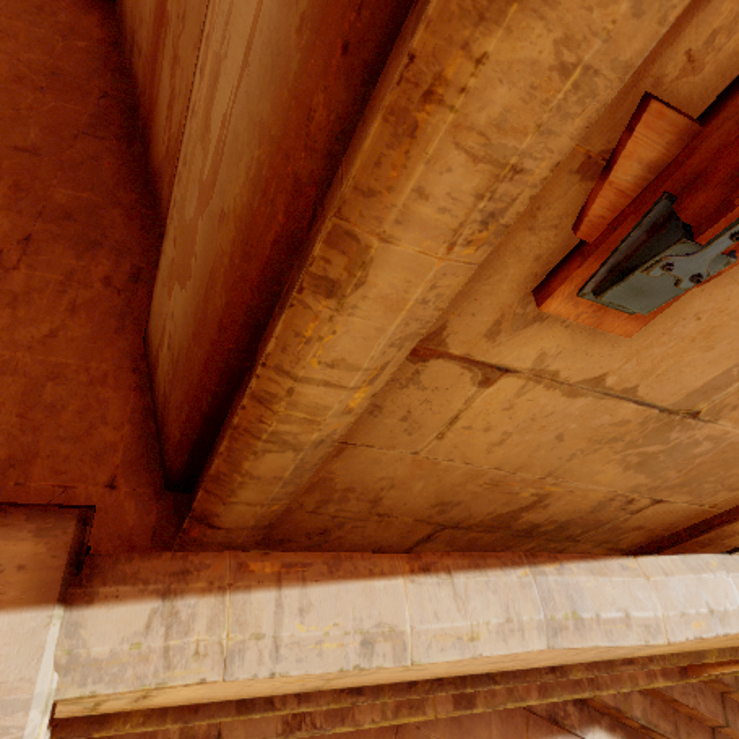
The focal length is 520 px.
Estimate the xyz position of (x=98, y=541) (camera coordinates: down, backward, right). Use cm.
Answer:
(82, -264, -131)

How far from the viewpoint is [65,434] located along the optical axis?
283 centimetres

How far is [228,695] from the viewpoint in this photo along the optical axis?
7.70 feet

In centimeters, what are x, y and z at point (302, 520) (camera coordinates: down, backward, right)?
(71, -257, -32)

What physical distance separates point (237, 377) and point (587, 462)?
1.45m

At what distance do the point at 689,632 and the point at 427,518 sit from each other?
3.93 feet

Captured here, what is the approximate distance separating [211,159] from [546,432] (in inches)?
62.3

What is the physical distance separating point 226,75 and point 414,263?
108 centimetres

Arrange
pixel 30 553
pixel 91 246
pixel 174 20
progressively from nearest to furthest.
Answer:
pixel 30 553 < pixel 174 20 < pixel 91 246

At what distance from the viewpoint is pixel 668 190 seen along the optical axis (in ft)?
3.31

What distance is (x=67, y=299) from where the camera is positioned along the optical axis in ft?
10.7

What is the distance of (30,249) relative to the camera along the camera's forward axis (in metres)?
3.34

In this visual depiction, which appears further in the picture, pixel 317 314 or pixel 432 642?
pixel 432 642

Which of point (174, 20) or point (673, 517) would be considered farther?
point (174, 20)

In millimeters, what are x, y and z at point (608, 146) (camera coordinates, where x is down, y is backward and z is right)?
(-450, -997, 481)

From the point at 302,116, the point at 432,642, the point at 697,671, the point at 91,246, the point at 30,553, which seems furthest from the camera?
the point at 697,671

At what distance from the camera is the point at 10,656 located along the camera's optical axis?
1.35m

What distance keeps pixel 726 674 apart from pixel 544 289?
199 inches

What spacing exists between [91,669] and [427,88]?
5.23ft

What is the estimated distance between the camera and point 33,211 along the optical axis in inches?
138

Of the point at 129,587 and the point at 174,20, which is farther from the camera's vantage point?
the point at 174,20

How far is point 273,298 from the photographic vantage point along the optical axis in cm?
170

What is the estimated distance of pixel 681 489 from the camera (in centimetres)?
242
